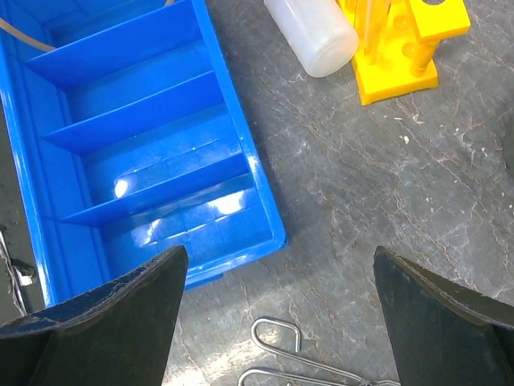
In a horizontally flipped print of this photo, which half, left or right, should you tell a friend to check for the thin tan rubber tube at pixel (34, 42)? Right.
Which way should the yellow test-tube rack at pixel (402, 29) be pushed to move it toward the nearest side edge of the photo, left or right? Right.
